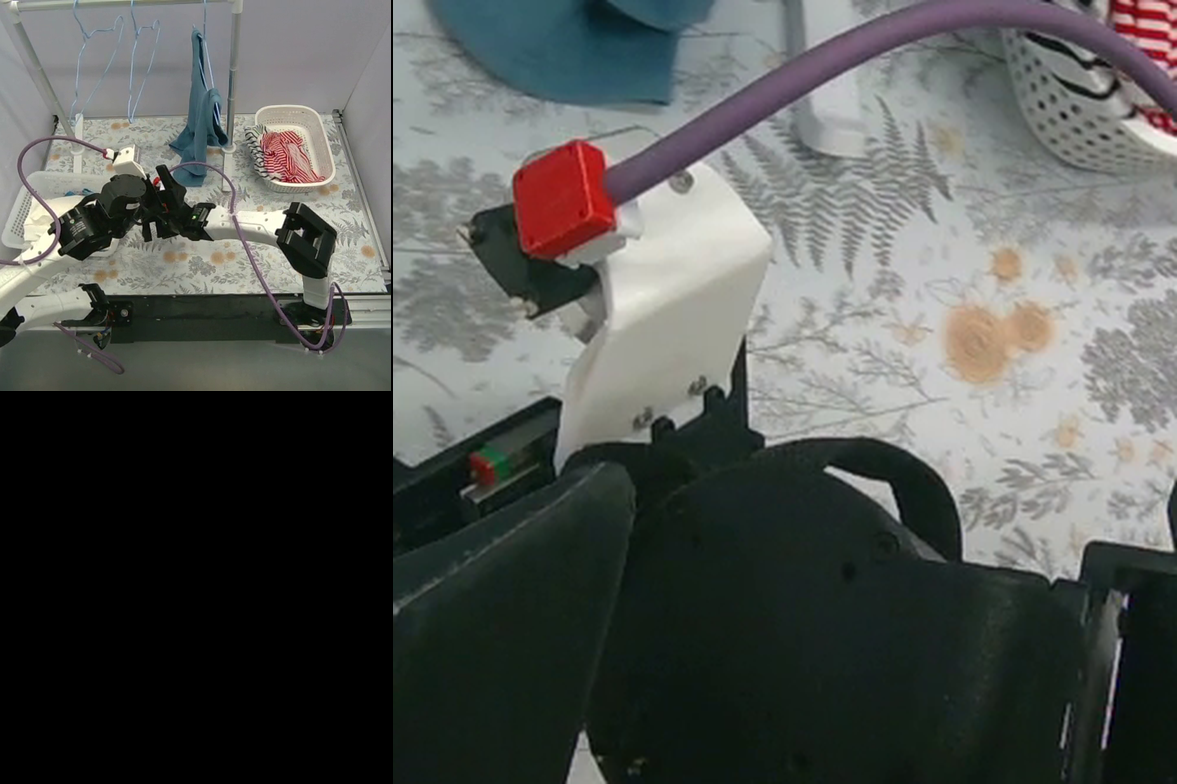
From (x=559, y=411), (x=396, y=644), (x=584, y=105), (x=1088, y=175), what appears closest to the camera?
(x=396, y=644)

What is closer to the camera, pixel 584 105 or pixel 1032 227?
pixel 584 105

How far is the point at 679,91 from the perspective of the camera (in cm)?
46.8

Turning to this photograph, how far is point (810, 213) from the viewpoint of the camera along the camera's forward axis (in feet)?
1.589

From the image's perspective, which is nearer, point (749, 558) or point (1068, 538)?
point (749, 558)

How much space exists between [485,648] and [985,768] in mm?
67

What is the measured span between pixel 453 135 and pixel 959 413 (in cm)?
28.0

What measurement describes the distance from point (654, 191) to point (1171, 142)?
1.196 feet

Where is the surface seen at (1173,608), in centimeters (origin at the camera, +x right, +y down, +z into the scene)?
(7.8, 4.4, 17.7)

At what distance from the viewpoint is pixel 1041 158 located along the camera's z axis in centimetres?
55.4

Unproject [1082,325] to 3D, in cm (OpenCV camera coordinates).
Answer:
(18.0, -4.0, 54.3)

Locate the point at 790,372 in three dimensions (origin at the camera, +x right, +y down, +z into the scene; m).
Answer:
(0.004, -0.010, 0.464)

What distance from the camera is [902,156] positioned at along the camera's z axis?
514 mm

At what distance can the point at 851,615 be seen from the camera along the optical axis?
138 millimetres

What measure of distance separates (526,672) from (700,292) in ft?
0.384

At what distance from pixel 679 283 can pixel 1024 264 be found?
1.205 feet

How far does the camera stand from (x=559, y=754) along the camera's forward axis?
0.415 feet

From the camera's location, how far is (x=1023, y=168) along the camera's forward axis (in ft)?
1.793

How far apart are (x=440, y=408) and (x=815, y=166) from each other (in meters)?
0.221

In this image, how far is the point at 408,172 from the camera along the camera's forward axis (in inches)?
16.27

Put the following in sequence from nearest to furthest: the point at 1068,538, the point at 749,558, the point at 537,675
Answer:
the point at 537,675 < the point at 749,558 < the point at 1068,538

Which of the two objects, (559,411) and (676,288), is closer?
(676,288)

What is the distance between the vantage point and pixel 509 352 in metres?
0.416
